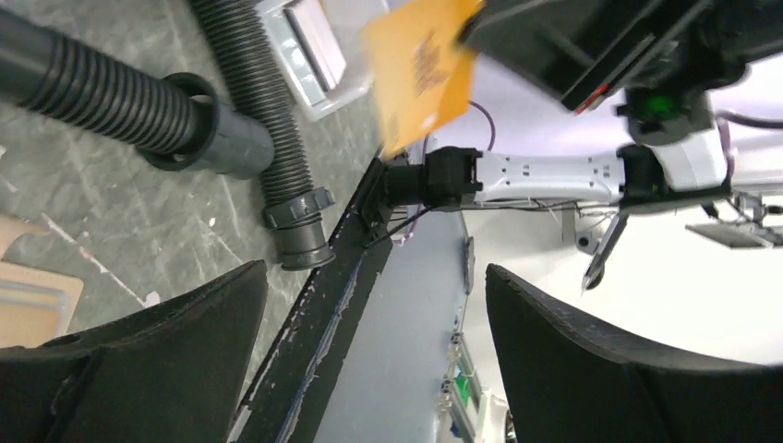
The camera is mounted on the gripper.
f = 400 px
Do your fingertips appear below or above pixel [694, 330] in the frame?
Above
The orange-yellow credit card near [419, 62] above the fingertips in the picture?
Yes
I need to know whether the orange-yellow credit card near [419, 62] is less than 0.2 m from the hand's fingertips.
Yes
